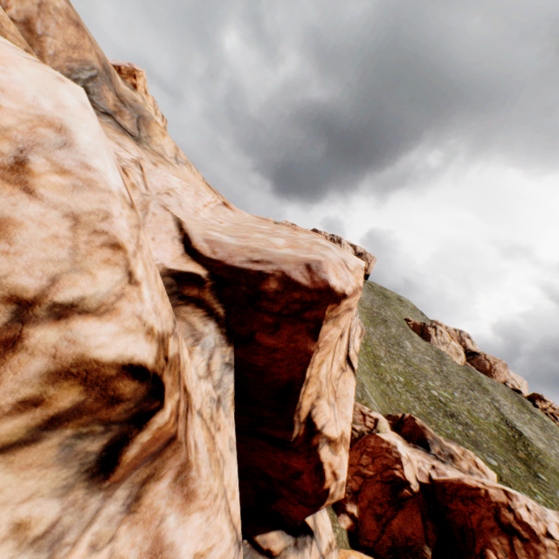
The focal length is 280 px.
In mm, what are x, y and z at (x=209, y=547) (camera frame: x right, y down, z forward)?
(-1104, 4202, 4387)

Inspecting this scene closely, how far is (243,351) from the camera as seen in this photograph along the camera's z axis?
675cm

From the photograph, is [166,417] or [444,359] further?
[444,359]

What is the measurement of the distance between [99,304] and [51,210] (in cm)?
117

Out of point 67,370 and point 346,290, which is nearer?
point 67,370

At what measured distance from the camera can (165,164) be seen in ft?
40.8

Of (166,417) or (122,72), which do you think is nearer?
(166,417)

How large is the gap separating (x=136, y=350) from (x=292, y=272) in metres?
3.86

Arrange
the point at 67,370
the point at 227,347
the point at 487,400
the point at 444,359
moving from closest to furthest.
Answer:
the point at 67,370
the point at 227,347
the point at 487,400
the point at 444,359

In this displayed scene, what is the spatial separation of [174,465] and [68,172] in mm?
4066

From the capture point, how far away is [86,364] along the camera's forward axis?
2.92 m

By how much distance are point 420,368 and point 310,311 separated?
5653 centimetres

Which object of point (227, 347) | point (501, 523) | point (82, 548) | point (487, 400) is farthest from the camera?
point (487, 400)

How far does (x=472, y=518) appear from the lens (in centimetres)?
1588

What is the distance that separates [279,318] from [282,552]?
7564mm

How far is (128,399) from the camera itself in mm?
3182

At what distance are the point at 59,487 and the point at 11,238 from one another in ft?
8.72

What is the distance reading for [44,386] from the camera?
105 inches

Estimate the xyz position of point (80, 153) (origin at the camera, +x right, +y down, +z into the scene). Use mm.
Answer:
(-2495, -1585, 3510)

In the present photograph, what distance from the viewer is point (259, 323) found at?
6434mm

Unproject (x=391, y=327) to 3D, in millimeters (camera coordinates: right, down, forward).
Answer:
(27156, 11729, 67625)

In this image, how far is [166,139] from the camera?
44.9ft

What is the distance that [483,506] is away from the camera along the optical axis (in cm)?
1597
